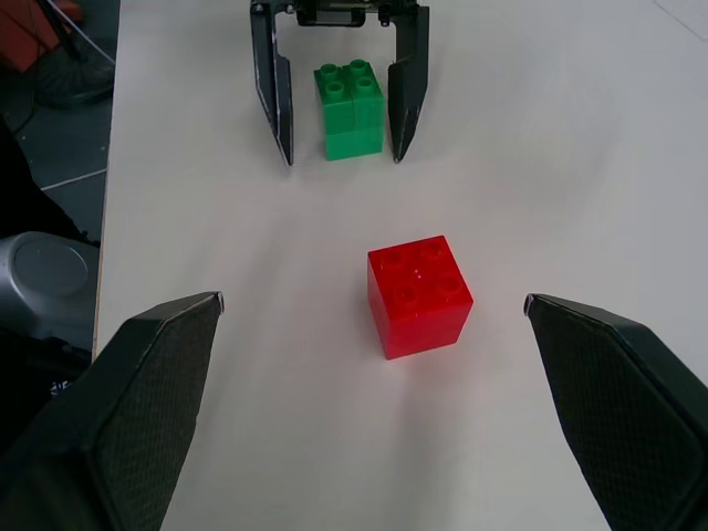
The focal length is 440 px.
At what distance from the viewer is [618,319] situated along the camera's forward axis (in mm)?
77

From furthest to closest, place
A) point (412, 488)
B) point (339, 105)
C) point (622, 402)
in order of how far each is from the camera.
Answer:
point (339, 105)
point (412, 488)
point (622, 402)

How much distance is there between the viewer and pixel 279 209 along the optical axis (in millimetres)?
220

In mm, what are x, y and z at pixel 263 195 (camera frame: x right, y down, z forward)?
(-44, -36, 226)

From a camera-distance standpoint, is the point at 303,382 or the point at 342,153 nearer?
the point at 303,382

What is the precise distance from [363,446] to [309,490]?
2.4cm

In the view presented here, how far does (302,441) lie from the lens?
0.519ft

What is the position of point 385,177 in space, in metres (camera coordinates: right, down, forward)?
(0.020, -0.046, 0.230)

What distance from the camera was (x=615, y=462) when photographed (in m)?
0.069

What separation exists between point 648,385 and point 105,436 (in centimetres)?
7.5

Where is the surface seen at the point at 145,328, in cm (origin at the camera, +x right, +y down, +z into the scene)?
(-3.3, 1.0, 7.1)

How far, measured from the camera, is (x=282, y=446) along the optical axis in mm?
157

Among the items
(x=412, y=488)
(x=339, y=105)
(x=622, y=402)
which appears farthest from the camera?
(x=339, y=105)

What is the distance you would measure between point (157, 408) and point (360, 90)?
18.5 centimetres

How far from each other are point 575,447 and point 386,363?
97mm

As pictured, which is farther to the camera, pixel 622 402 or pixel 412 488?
pixel 412 488

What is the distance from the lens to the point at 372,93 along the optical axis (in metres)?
0.214

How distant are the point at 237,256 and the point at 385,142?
10.4 centimetres

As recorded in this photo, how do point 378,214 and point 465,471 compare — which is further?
point 378,214

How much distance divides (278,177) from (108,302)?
0.102 metres

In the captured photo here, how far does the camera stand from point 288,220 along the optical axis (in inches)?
8.53

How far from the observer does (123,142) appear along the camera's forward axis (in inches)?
10.15

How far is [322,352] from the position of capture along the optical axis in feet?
0.582
